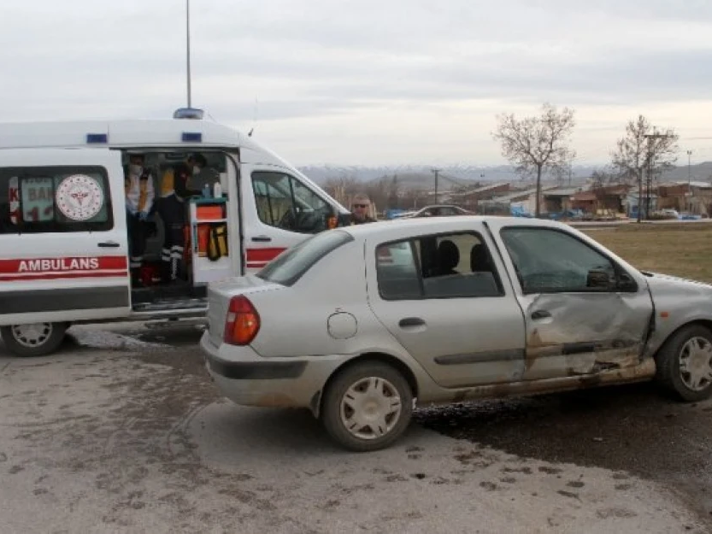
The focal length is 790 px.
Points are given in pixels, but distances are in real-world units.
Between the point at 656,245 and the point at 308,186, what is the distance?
17.2 meters

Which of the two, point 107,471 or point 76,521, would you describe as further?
point 107,471

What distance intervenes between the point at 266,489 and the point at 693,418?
320 cm

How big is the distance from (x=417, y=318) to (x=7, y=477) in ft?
9.02

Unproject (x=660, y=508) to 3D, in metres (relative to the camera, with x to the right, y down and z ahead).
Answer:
(1.62, 1.29, 4.17)

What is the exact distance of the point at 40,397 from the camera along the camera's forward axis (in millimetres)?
6906

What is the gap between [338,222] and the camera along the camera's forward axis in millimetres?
9666

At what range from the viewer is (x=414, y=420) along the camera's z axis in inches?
232

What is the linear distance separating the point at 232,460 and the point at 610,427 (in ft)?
8.70

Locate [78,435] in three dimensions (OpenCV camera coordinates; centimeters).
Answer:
(-201, 122, 572)

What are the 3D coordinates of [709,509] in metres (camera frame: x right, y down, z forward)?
(1.88, 1.29, 4.16)

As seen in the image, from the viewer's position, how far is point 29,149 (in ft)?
28.2

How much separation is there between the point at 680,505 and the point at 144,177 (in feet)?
26.8

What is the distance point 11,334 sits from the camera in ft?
28.5

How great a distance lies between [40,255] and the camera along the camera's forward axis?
846 centimetres

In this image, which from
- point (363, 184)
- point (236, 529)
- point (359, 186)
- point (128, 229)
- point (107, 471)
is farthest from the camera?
point (363, 184)

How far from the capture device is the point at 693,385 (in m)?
6.03

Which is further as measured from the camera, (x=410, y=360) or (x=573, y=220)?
(x=573, y=220)

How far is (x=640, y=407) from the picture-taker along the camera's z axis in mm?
6013

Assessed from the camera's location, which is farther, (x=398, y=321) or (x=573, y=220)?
(x=573, y=220)

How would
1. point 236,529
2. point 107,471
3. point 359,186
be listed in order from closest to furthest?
point 236,529 < point 107,471 < point 359,186

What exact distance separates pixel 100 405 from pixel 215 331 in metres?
1.76

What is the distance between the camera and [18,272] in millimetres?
8413
